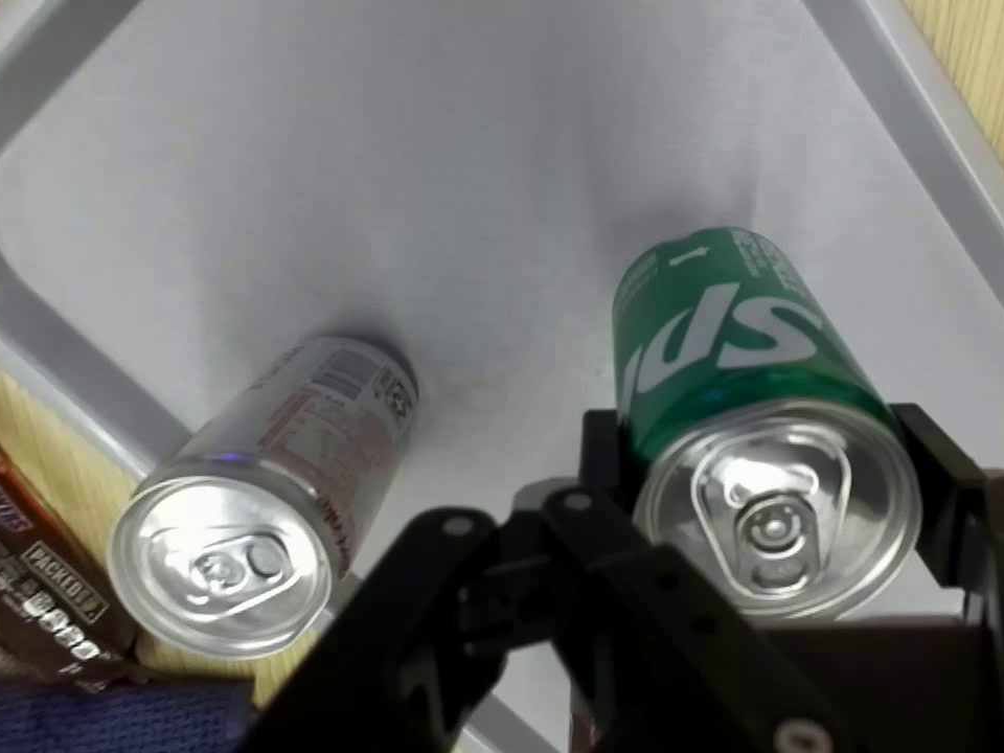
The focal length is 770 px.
1. Edge to edge, how wide is the green Sprite can, in cm?
Approximately 5.2 cm.
2. Estimate depth: the green Sprite can. Measure in cm.
Approximately 14.0 cm.
